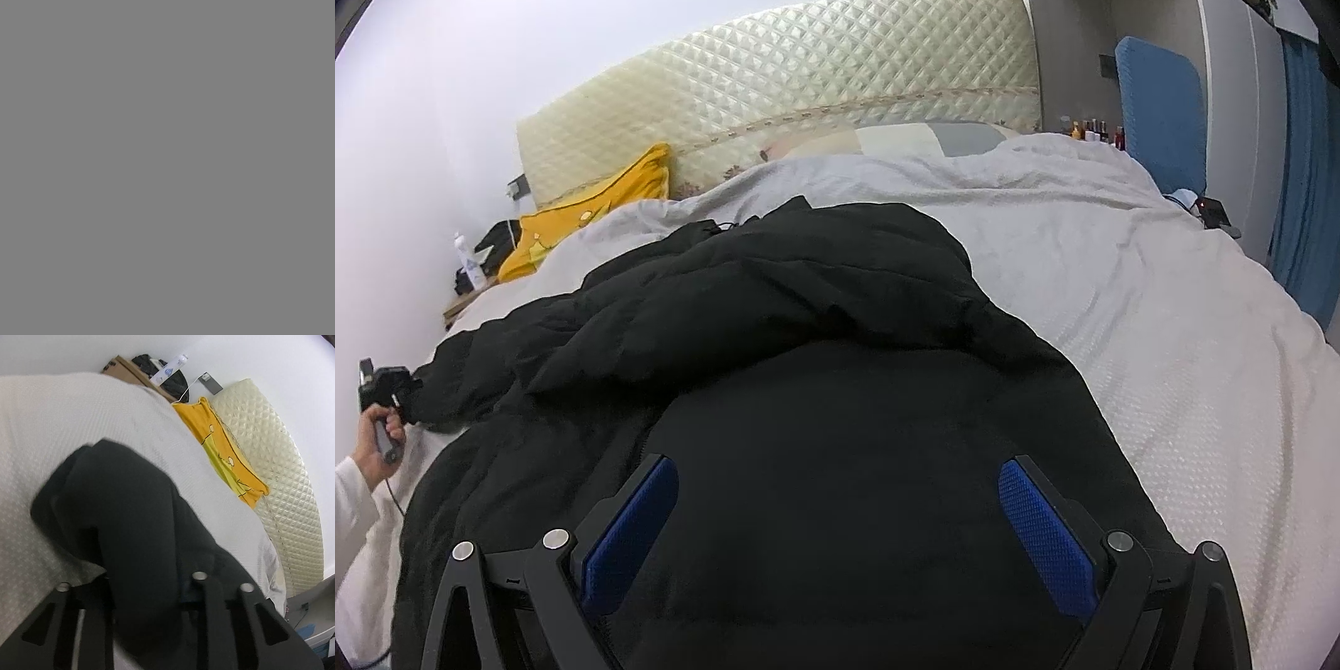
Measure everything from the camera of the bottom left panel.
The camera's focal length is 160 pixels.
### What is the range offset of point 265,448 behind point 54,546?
From the camera, point 265,448 is more distant than point 54,546 by 59.8 centimeters.

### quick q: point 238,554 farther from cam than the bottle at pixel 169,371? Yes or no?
No.

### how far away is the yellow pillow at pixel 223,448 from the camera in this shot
The estimated depth of the yellow pillow at pixel 223,448 from the camera is 63.0 centimeters.

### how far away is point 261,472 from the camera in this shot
In camera coordinates, point 261,472 has a depth of 74.8 centimeters.

